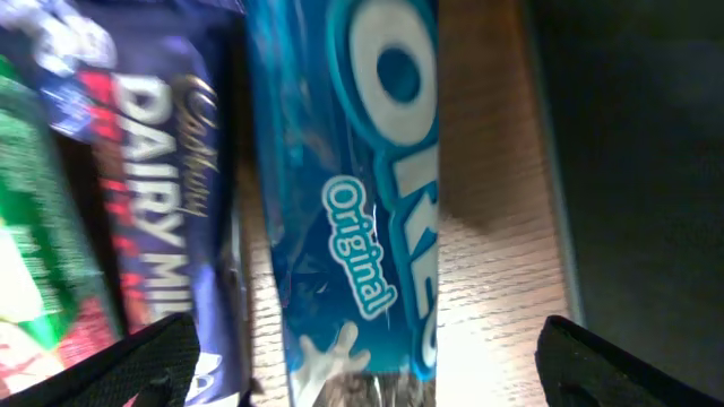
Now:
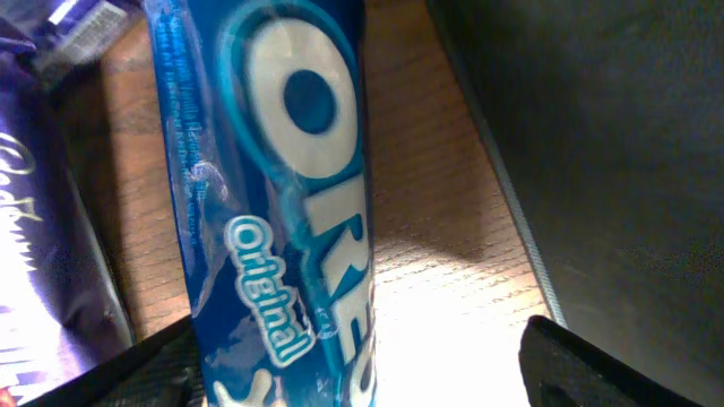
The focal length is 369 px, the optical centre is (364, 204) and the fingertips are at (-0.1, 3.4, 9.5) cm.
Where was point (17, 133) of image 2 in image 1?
[216, 86]
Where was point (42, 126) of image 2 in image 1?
[227, 83]
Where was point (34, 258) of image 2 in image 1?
[206, 206]
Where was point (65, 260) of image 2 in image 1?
[222, 213]
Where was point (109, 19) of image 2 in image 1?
out of view
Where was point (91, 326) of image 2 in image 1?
[227, 276]
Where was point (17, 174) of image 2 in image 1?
[210, 126]
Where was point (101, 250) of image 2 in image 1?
[236, 209]
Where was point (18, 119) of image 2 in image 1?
[217, 71]
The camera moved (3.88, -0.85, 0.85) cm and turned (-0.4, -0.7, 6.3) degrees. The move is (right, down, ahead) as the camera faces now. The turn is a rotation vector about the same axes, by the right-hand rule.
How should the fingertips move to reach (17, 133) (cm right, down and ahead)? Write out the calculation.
Match in image 1: (216, 86)
Lens distortion: small
Without the rotation = (216, 86) rotated by (0.4, 0.7, -6.3) degrees = (209, 100)
Disparity in x = 209 - 17 = 192 px
Pixels from centre = 209 - 364 = -155 px
Depth = (focal length × move right - pixels from centre × move ahead) / disparity = (369 × 3.88 - (-155) × 0.85) / 192 = (1431.72 - (-131.75)) / 192 = 1563.47 / 192 = 8.1 cm
Right of the camera = (x - centre x) × depth / focal length = (17 - 364) × 8.1 / 369 = -7.6 cm
Down from the camera = (y - centre y) × depth / focal length = (133 - 204) × 8.1 / 369 = -1.6 cm
Offset = (right, down, depth) - fingertips = (-7.6, -1.6, 8.1) - (-0.1, 3.4, 9.5) = (-7.5, -5.0, -1.4) cm
Is that point where the fingertips would close? no
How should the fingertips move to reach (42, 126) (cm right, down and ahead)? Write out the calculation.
Match in image 1: (227, 83)
Lens distortion: small
Without the rotation = (227, 83) rotated by (0.4, 0.7, -6.3) degrees = (219, 96)
Disparity in x = 219 - 42 = 177 px
Pixels from centre = 219 - 364 = -145 px
Depth = (focal length × move right - pixels from centre × move ahead) / disparity = (369 × 3.88 - (-145) × 0.85) / 177 = (1431.72 - (-123.25)) / 177 = 1554.97 / 177 = 8.8 cm
Right of the camera ≈ -7.8 cm
Down from the camera ≈ -1.9 cm
Offset = (right, down, depth) - fingertips = (-7.8, -1.9, 8.8) - (-0.1, 3.4, 9.5) = (-7.7, -5.3, -0.7) cm
Is that point where the fingertips would close? no
